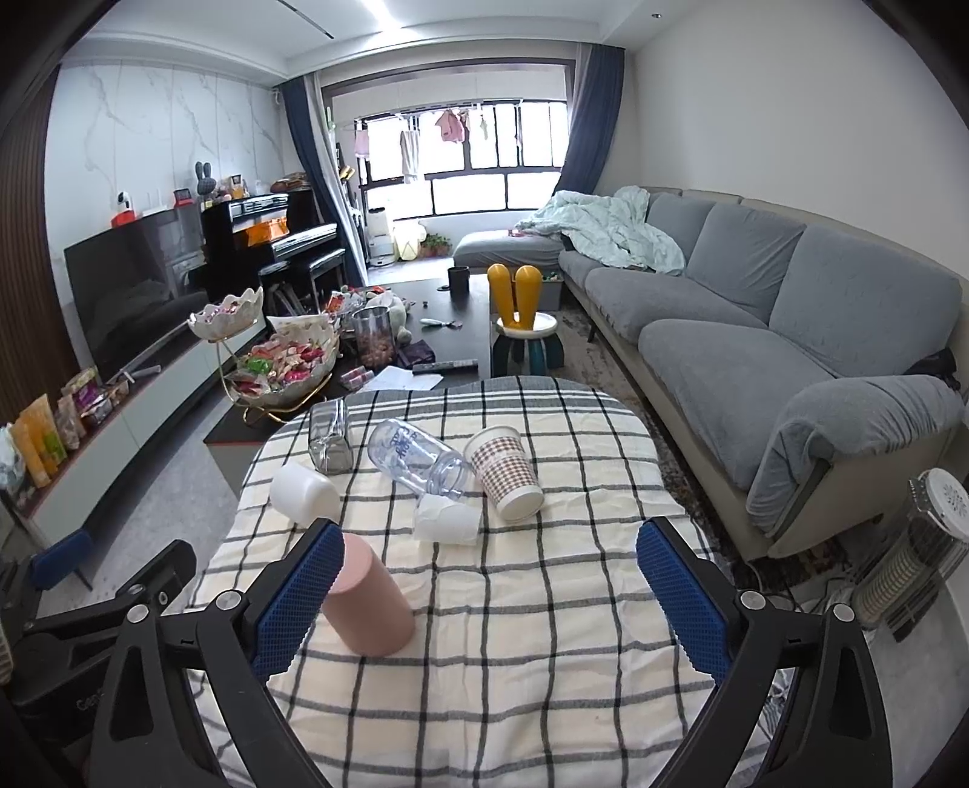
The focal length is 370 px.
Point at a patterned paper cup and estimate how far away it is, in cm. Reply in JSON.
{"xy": [496, 455], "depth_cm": 40.6}
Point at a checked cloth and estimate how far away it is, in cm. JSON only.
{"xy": [543, 666], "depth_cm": 26.1}
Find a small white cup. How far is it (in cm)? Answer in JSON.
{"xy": [301, 493], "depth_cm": 37.1}
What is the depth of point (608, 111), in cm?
237.8
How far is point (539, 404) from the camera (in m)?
0.587
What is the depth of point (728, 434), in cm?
68.5
